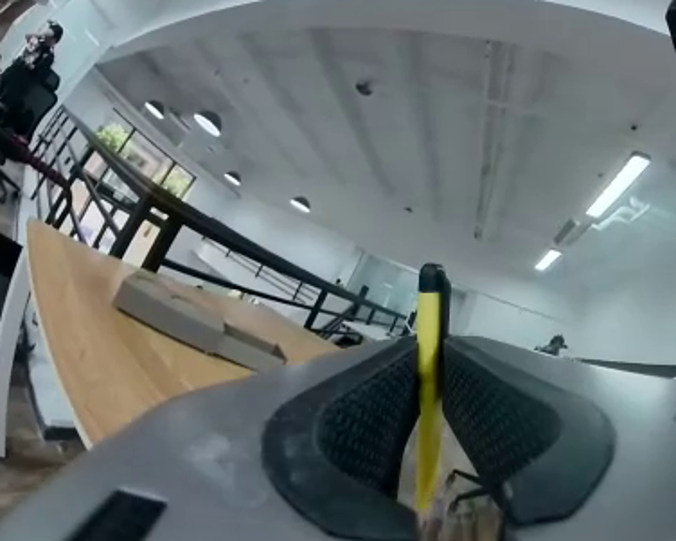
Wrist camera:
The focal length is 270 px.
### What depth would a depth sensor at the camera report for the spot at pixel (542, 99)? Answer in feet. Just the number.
5.9

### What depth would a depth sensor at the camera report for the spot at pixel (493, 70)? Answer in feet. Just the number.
6.0

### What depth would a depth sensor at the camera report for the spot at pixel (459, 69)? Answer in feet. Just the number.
7.1

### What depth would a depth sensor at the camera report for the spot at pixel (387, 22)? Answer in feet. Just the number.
3.1

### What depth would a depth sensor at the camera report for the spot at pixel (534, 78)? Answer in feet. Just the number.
5.4

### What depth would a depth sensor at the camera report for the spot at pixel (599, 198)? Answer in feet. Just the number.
6.1

